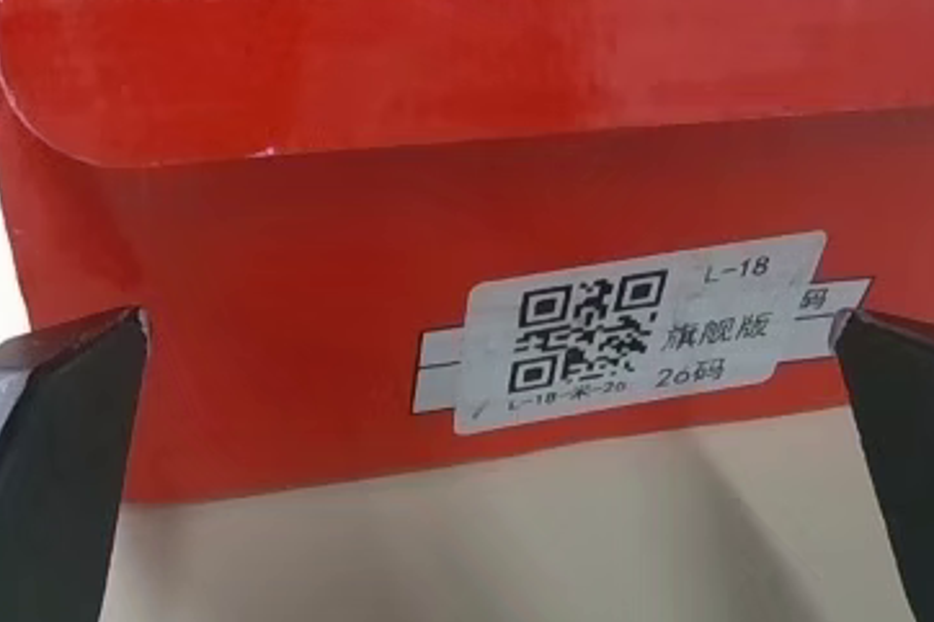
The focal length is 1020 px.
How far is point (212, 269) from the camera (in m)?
0.10
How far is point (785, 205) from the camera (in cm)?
11.3
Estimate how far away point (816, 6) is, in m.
0.09
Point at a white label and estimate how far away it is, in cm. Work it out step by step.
Location: (672, 323)
Edge pixels: (459, 361), (797, 302)
Apparent size = √((797 - 459)² + (361 - 302)²) = 343 px
Actual size ≈ 4.3 cm
Depth = focal length · actual size / apparent size = 1020 · 4.3 / 343 = 12.8 cm
